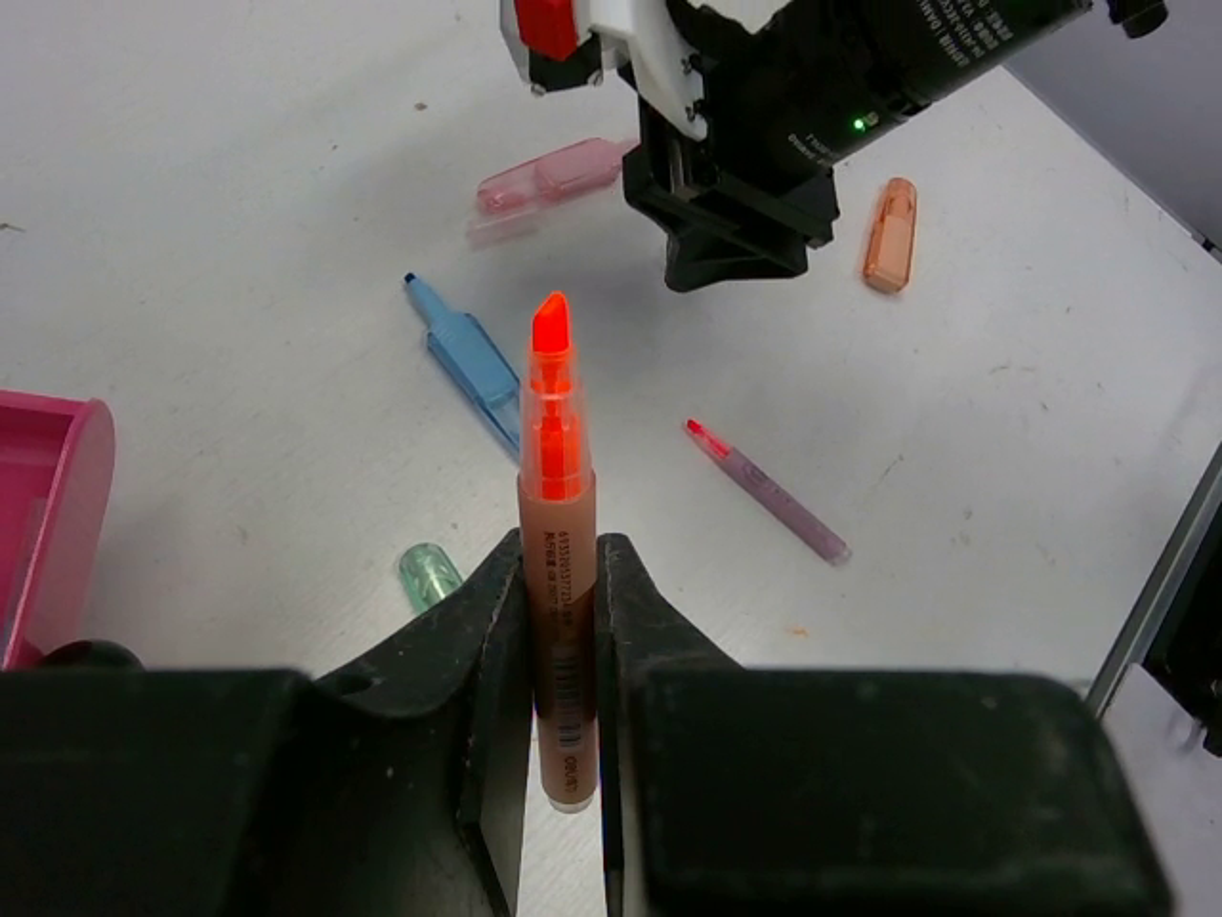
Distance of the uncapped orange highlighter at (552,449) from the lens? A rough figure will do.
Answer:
4 inches
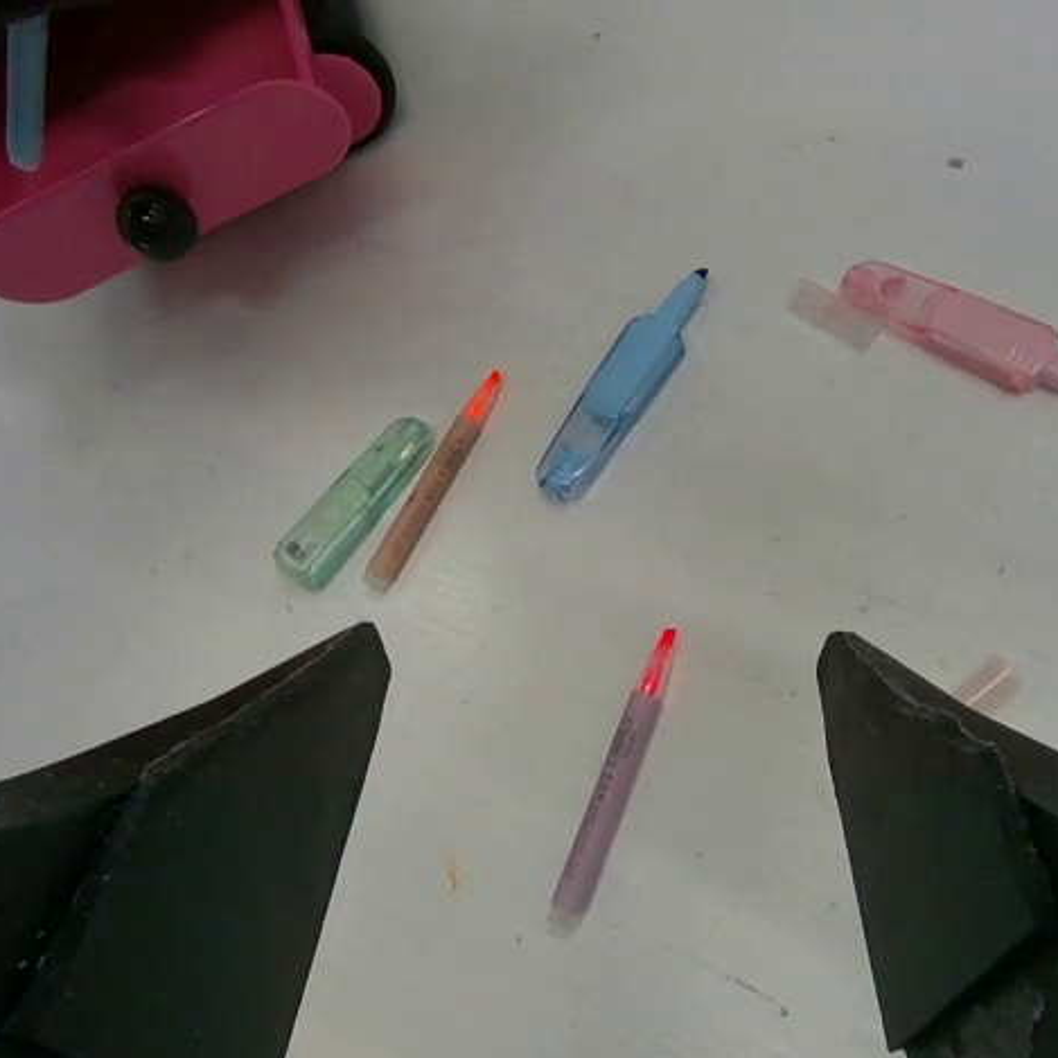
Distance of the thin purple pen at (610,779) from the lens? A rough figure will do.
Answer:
12 inches
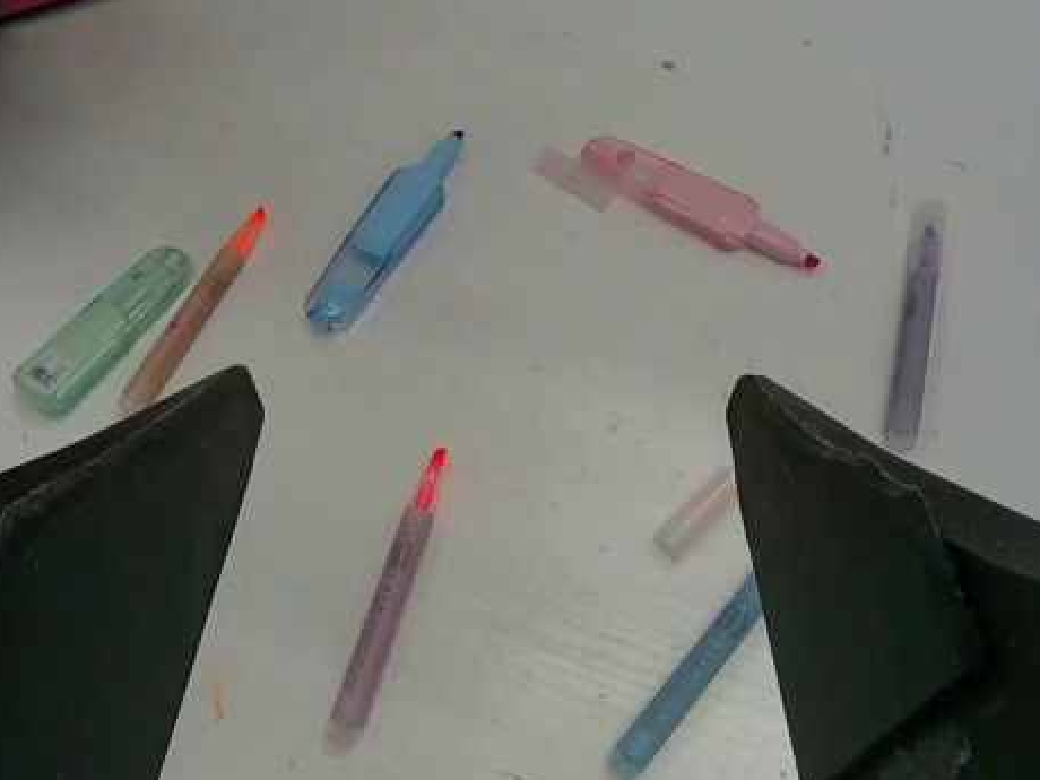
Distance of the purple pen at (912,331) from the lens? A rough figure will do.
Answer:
14 inches
